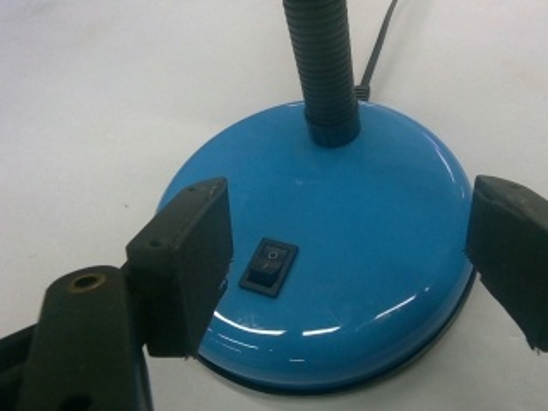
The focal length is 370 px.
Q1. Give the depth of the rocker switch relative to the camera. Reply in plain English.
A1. The camera is 13.3 centimeters from the rocker switch.

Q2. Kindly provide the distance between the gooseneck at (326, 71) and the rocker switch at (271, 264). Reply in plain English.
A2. I'd say 7.6 centimeters.

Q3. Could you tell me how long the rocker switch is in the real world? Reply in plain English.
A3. I'd say 2.1 centimeters.

